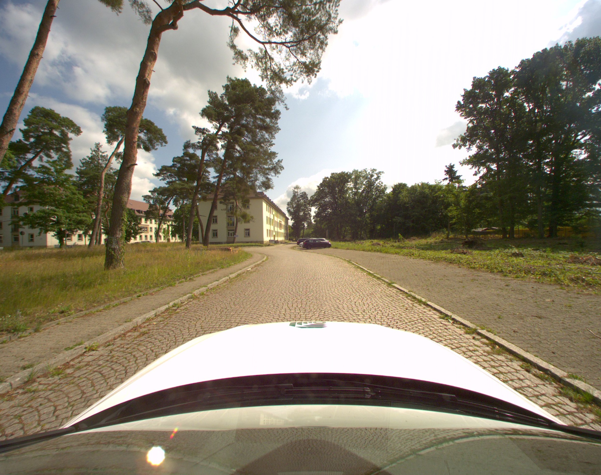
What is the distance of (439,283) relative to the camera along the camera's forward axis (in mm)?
7067

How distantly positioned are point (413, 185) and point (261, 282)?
66.3 meters

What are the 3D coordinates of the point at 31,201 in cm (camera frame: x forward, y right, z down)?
(3204, -3892, -485)

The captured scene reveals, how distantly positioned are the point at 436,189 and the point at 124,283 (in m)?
71.1

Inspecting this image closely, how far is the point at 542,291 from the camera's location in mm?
5752

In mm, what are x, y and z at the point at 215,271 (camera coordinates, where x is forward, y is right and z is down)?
(10732, -4266, 1671)

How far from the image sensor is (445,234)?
49.5 meters

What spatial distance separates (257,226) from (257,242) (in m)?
3.85

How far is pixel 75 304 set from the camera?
15.7 feet

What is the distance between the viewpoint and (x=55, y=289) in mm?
5390

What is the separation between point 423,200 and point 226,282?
66468 millimetres

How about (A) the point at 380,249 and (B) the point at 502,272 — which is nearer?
(B) the point at 502,272

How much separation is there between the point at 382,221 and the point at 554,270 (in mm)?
73509

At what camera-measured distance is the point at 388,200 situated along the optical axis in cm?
7567

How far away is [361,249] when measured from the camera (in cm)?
2545

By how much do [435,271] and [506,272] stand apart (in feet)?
7.36

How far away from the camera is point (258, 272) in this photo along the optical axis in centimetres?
1080

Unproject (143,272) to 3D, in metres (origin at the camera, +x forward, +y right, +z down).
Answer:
(8.48, -6.07, 1.34)

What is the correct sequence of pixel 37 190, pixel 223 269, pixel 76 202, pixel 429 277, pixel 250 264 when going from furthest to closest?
pixel 76 202, pixel 37 190, pixel 250 264, pixel 223 269, pixel 429 277

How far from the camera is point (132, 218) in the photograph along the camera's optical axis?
6943 centimetres

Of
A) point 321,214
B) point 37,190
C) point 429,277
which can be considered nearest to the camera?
point 429,277

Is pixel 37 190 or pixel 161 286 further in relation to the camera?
pixel 37 190

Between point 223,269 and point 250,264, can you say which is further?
point 250,264
